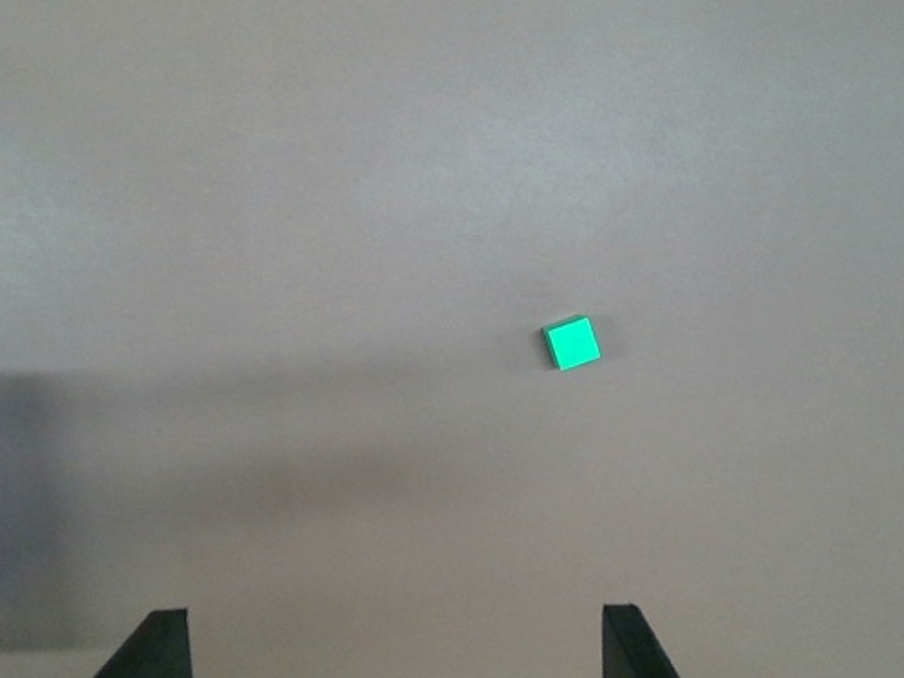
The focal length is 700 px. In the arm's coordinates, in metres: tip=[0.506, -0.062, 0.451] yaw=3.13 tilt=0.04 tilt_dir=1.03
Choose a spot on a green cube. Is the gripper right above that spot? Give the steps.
Green cube: at (570, 340)
Where the gripper would land: (436, 352)
Error right in the image ≈ 0.112 m
Error up in the image ≈ 0.012 m
Image right, in the arm's axes = (cos(yaw), sin(yaw)) = (cos(3.13), sin(3.13)) = (-1.000, 0.012)
Image up, in the arm's axes = (-sin(yaw), cos(yaw)) = (-0.012, -1.000)
Move = error right * image right + error up * image up = 0.112 * (-1.000, 0.012) + 0.012 * (-0.012, -1.000) = (-0.112, -0.011) m
Goal = tip + move = (0.506, -0.062) + (-0.112, -0.011) = (0.394, -0.073) m
Distance to move = sqrt((-0.112)^2 + (-0.011)^2) = 0.113 m
Lined up (within 0.02 m)? 0.113 >= 0.02, so no
